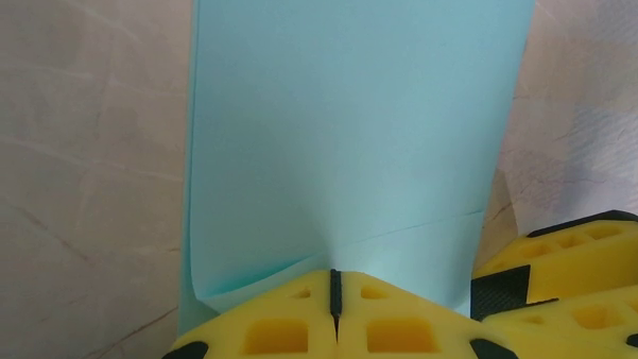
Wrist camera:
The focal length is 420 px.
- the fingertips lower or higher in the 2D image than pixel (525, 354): higher
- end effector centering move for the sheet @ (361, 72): right by 0.2 inches, then up by 1.8 inches
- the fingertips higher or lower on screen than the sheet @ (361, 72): lower
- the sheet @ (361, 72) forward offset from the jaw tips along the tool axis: 0.6 inches
